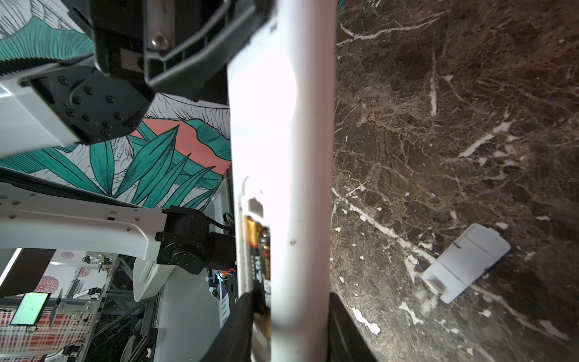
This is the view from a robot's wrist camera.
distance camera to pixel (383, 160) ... 0.242 m
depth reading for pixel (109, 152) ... 0.525 m
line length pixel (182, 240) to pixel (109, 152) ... 0.403 m
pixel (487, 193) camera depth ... 0.162 m
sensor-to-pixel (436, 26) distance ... 0.248 m
